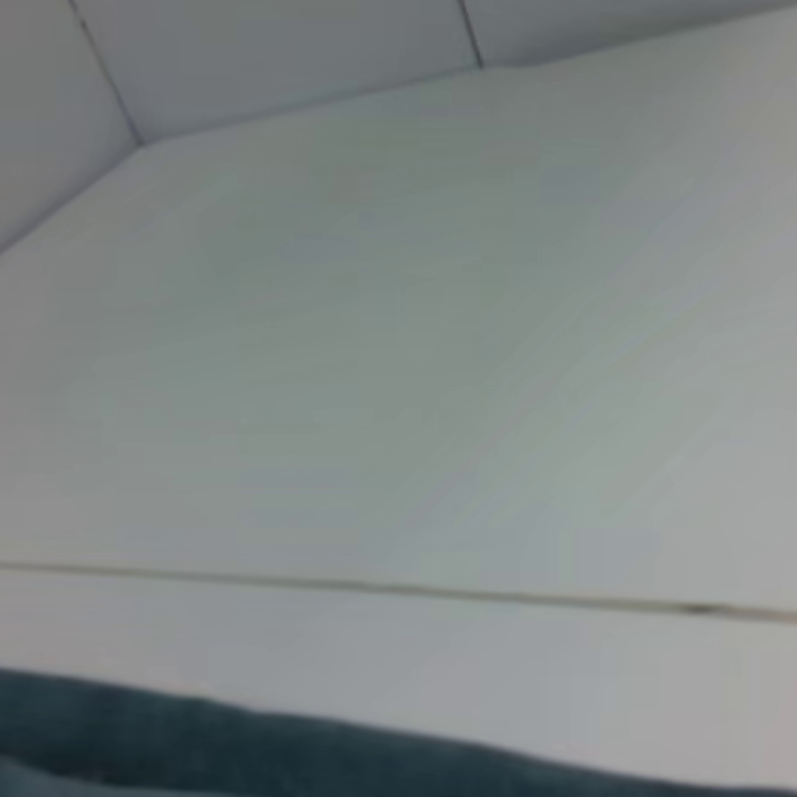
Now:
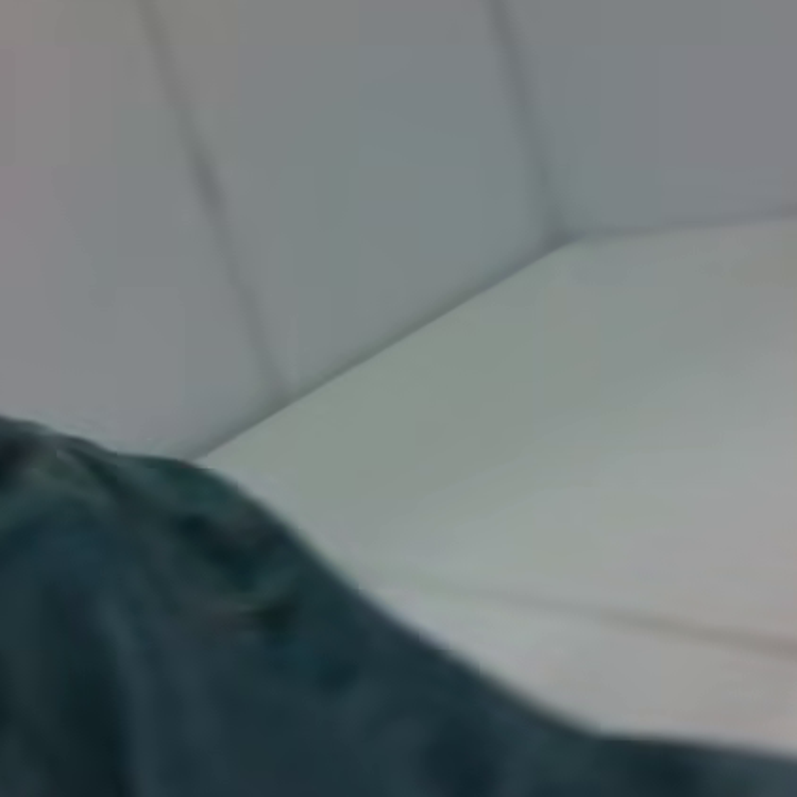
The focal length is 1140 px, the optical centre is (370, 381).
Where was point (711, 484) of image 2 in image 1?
[261, 411]
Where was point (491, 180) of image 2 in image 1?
[51, 82]
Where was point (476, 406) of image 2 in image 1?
[52, 343]
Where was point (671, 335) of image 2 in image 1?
[241, 241]
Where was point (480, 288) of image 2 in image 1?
[61, 199]
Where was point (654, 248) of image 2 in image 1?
[230, 140]
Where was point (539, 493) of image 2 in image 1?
[104, 441]
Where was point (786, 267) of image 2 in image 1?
[346, 155]
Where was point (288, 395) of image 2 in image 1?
out of view
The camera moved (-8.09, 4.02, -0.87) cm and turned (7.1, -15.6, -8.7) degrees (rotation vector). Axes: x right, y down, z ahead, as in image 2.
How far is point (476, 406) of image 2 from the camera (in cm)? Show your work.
In image 1: (52, 343)
Lens distortion: small
Corrected for the turn = (52, 343) rotated by (-7.1, 15.6, 8.7) degrees = (368, 461)
Shift in x = 368 - 476 = -108 px
Pixels from centre = 368 - 370 = -2 px
Depth = (focal length · move right - pixels from centre · move ahead) / shift = (1140 · (-8.09) - (-2) · (-0.87)) / (-108) = (-9222.6 - 1.74) / (-108) = -9224.34 / (-108) = 85.4 cm
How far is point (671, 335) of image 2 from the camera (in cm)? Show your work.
In image 1: (241, 241)
Lens distortion: small
Corrected for the turn = (241, 241) rotated by (-7.1, 15.6, 8.7) degrees = (565, 389)
Shift in x = 565 - 671 = -106 px
Pixels from centre = 565 - 370 = 195 px
Depth = (focal length · move right - pixels from centre · move ahead) / shift = (1140 · (-8.09) - 195 · (-0.87)) / (-106) = (-9222.6 - (-169.65)) / (-106) = -9052.95 / (-106) = 85.4 cm
